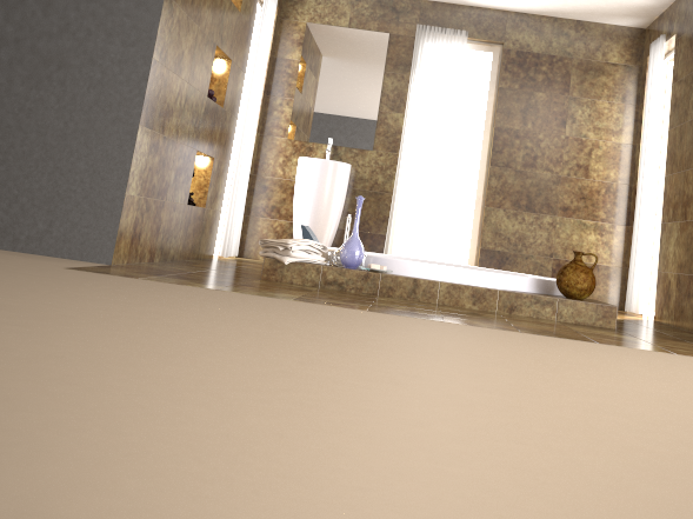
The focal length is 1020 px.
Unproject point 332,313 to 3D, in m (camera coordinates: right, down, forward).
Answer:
(-0.05, 0.20, 4.18)

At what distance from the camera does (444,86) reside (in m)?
9.04

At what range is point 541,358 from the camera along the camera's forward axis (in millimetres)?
3476

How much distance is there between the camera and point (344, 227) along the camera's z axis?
914cm

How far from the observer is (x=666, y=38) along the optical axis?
8059 mm

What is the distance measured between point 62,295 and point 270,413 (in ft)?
5.79

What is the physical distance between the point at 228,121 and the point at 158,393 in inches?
235

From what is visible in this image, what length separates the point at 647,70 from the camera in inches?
344

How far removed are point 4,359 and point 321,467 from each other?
807mm

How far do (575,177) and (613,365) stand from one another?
564 centimetres

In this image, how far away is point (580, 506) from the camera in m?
1.43

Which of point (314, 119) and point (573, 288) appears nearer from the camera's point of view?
point (573, 288)

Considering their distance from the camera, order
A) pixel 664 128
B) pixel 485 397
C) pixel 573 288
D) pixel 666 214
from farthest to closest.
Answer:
pixel 664 128 > pixel 666 214 > pixel 573 288 > pixel 485 397

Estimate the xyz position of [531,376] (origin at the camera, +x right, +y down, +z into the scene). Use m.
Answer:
(0.51, 0.31, 2.91)

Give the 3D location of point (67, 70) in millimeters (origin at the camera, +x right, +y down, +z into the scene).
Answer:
(-1473, -987, 5396)

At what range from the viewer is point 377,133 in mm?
9110

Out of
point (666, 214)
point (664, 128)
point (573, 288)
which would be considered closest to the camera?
point (573, 288)

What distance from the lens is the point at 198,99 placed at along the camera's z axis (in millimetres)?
6569

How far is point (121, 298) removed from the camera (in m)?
3.59

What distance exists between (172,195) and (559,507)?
5.19 meters

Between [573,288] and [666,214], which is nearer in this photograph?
[573,288]

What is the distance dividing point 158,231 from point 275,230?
119 inches

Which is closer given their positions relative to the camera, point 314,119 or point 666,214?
point 666,214
